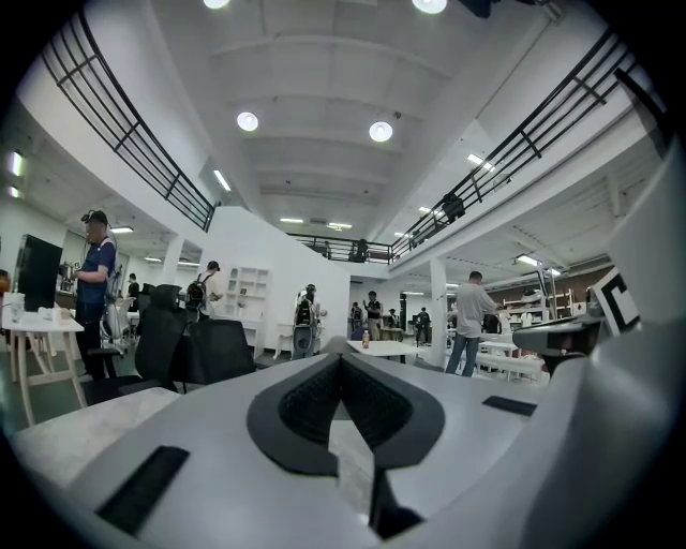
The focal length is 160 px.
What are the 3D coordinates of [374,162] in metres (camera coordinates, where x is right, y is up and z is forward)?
(1.198, 3.945, 4.859)

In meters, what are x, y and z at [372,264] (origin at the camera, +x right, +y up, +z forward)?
(1.107, 0.405, 5.431)

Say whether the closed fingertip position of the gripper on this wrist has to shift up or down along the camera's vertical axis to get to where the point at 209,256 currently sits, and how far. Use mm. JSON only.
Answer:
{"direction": "up", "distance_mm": 542}

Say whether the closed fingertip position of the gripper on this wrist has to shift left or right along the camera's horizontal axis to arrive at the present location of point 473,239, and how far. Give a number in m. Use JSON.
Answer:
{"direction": "right", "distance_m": 2.267}

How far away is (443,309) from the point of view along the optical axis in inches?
112.10

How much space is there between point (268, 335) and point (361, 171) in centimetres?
599.3

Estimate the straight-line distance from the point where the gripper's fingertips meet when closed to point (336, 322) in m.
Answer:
3.544

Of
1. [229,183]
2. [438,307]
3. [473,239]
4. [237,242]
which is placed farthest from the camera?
[229,183]

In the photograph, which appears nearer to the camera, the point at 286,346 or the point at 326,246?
the point at 286,346

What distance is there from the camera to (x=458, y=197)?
9.215 ft

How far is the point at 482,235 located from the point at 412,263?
6.907 feet

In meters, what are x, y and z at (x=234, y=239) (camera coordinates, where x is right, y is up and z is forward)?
(-2.638, 0.914, 3.568)

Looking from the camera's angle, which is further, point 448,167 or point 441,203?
point 448,167

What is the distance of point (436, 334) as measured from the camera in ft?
9.466

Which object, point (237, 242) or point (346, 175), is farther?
point (346, 175)

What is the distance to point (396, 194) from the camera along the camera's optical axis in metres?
5.285

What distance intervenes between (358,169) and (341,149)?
101.5 centimetres

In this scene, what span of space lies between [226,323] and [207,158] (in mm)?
5322

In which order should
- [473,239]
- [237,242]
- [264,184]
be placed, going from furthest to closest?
[264,184] > [237,242] > [473,239]

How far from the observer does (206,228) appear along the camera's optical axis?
370.0cm

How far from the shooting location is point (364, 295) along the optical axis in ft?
19.042

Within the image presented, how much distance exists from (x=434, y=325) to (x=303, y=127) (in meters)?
6.229

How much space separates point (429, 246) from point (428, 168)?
2.254 m

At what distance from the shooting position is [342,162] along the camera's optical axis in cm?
497.5

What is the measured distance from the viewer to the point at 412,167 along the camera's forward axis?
13.596 ft

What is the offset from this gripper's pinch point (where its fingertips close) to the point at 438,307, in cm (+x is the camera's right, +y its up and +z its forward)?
(198.1, -57.2, 281.8)

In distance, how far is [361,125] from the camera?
3.609 meters
